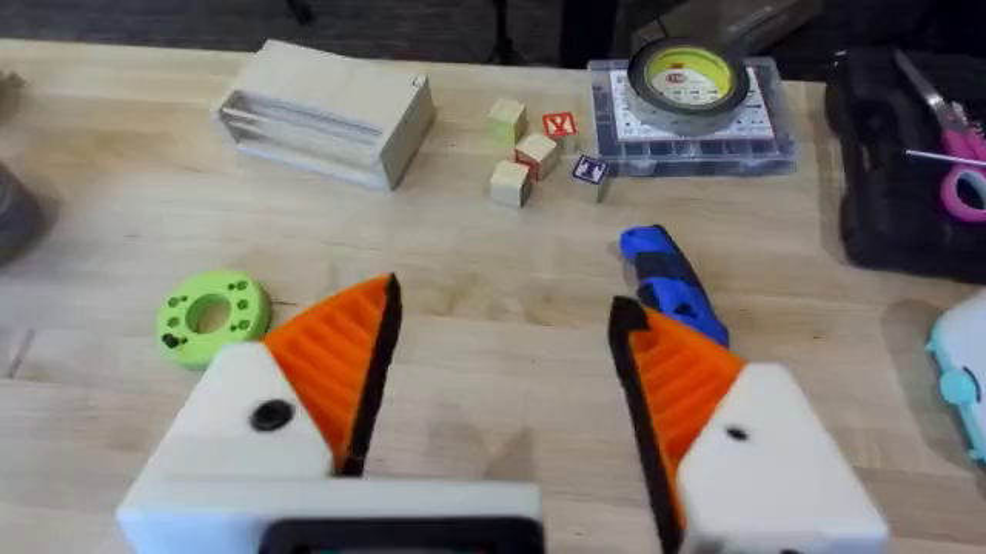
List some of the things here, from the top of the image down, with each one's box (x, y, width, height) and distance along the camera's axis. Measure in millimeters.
- roll of black tape: [627, 38, 123, 97]; 565 mm
- white wooden box: [213, 40, 221, 149]; 531 mm
- black plastic case: [826, 49, 160, 234]; 455 mm
- pink handled scissors: [895, 51, 91, 172]; 474 mm
- clear plastic organizer case: [589, 57, 208, 120]; 529 mm
- small wooden block: [488, 98, 39, 48]; 557 mm
- small wooden block: [542, 112, 37, 42]; 550 mm
- small wooden block: [515, 134, 46, 48]; 534 mm
- small wooden block: [572, 155, 37, 48]; 522 mm
- small wooden block: [488, 160, 44, 48]; 518 mm
- blue utility knife: [619, 225, 110, 123]; 456 mm
- green plastic ring: [156, 271, 115, 98]; 472 mm

